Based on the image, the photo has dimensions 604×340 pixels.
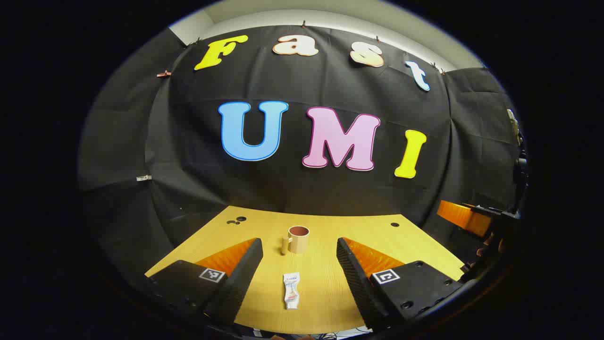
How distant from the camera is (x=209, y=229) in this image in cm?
55.9

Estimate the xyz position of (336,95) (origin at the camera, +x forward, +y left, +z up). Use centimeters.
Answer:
(59.9, -16.3, 41.1)

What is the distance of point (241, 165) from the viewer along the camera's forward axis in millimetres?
713

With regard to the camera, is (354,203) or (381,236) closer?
(381,236)

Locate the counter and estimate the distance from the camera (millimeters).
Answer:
[330,226], 705 millimeters

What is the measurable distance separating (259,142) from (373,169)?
571 mm

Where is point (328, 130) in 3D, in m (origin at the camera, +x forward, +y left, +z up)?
(0.641, -0.119, 0.217)

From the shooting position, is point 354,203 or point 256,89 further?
point 354,203

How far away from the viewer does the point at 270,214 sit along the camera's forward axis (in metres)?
0.797

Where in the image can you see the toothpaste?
(291,290)

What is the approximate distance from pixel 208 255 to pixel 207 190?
0.477 m

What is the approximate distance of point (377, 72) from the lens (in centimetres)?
54.6

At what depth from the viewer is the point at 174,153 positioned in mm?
619

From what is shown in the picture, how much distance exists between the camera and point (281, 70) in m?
0.564

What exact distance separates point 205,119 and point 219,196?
49.7 cm

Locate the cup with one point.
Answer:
[297, 239]

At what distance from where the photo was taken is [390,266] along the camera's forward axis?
77 mm

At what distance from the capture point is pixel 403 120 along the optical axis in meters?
0.610

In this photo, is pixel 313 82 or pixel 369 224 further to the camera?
pixel 369 224

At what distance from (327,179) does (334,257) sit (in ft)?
1.348
